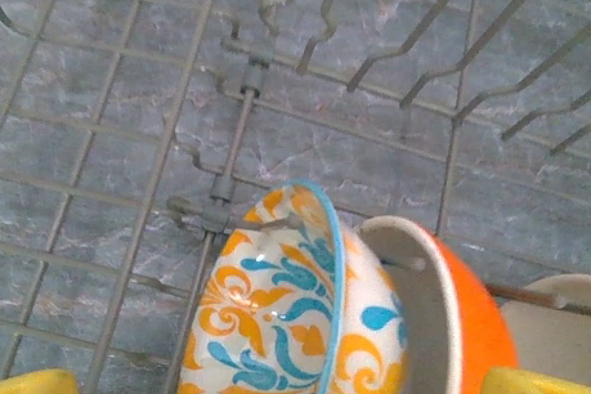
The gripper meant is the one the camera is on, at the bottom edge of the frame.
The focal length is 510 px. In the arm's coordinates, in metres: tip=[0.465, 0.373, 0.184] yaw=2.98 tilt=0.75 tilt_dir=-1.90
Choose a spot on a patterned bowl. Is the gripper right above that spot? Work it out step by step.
Patterned bowl: at (292, 371)
Going straight down, the gripper lands at: (231, 367)
Offset right in the image ~ 0.027 m
Offset up in the image ~ -0.002 m
Image right, in the arm's axes = (cos(yaw), sin(yaw)) = (cos(2.98), sin(2.98)) = (-0.987, 0.161)
Image up, in the arm's axes = (-sin(yaw), cos(yaw)) = (-0.161, -0.987)
Move = offset right * image right + offset up * image up = 0.027 * (-0.987, 0.161) + (-0.002) * (-0.161, -0.987) = (-0.026, 0.006) m
New position = tip + move = (0.465, 0.373) + (-0.026, 0.006) = (0.439, 0.379) m
Distance to move = sqrt((-0.026)**2 + 0.006**2) = 0.027 m
Lined up (within 0.02 m)? 0.027 >= 0.02, so no
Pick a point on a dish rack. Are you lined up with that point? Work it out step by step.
Dish rack: at (407, 7)
Going straight down, the gripper lands at: (231, 367)
Offset right in the image ~ 0.109 m
Offset up in the image ~ 0.215 m
Image right, in the arm's axes = (cos(yaw), sin(yaw)) = (cos(2.98), sin(2.98)) = (-0.987, 0.161)
Image up, in the arm's axes = (-sin(yaw), cos(yaw)) = (-0.161, -0.987)
Move = offset right * image right + offset up * image up = 0.109 * (-0.987, 0.161) + 0.215 * (-0.161, -0.987) = (-0.142, -0.195) m
New position = tip + move = (0.465, 0.373) + (-0.142, -0.195) = (0.323, 0.178) m
Distance to move = sqrt((-0.142)**2 + (-0.195)**2) = 0.241 m
Lined up (within 0.02 m)? 0.241 >= 0.02, so no
